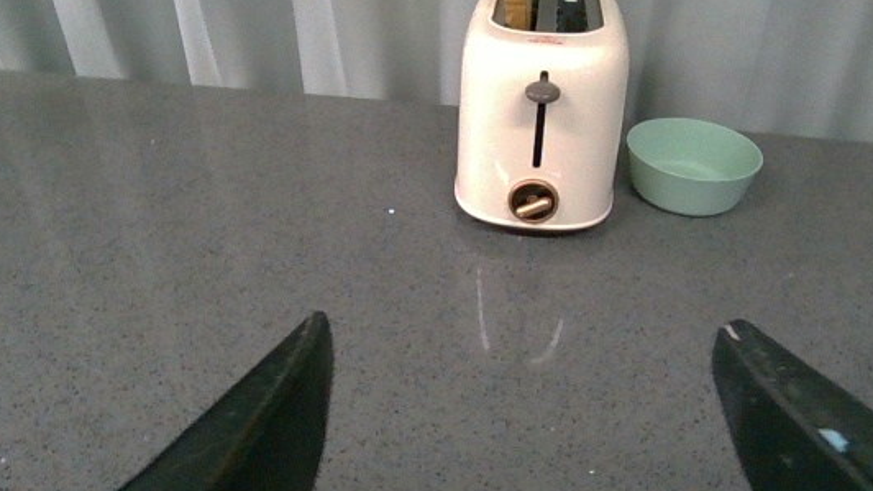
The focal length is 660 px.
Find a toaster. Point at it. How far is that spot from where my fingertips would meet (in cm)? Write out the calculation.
Where the fingertips would meet: at (517, 339), depth: about 10.2 cm
Toaster: at (543, 89), depth: about 44.6 cm
Ahead = object depth - fingertip depth = 44.6 - 10.2 = 34.4 cm
Right of the fingertips: about 4.8 cm
Down from the fingertips: about -9.7 cm
Distance = sqrt(ahead^2 + right^2 + down^2) = sqrt(34.4^2 + 4.8^2 + (-9.7)^2) = 36.1 cm
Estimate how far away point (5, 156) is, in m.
0.666
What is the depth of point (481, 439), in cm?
37.5
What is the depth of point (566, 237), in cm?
55.0
